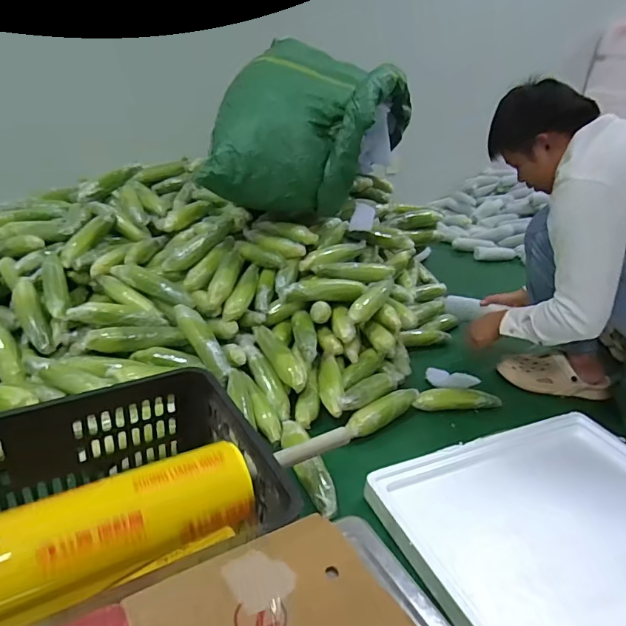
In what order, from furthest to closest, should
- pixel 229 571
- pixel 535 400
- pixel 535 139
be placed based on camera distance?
pixel 535 400, pixel 535 139, pixel 229 571

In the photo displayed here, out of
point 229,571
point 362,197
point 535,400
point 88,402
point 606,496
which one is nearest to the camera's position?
point 229,571

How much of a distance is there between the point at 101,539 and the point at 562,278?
97.3 cm

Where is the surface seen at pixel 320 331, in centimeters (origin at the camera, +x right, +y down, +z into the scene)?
(2.0, 4.7, 121.1)

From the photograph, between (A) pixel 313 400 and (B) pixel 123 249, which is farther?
(B) pixel 123 249

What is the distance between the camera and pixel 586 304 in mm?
972

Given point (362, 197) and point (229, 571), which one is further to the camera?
point (362, 197)

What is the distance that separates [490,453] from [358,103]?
0.861 m

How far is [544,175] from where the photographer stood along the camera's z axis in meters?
1.091

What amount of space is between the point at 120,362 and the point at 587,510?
991 mm

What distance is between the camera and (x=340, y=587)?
0.414 metres

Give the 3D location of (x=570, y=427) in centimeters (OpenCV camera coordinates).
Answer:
(56.0, 24.9, 102.2)

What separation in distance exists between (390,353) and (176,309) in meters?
0.549

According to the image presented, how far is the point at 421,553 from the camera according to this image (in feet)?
2.377

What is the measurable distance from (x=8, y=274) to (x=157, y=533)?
3.507 ft

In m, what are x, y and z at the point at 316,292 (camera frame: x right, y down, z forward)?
(0.009, -0.053, 1.211)

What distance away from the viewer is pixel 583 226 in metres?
0.939

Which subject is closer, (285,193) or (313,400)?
(313,400)

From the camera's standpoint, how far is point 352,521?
0.491 metres

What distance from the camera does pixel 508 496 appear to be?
84.0 centimetres

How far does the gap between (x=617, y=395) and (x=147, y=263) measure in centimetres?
126.6

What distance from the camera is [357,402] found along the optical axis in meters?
1.022

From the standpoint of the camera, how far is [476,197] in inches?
99.82
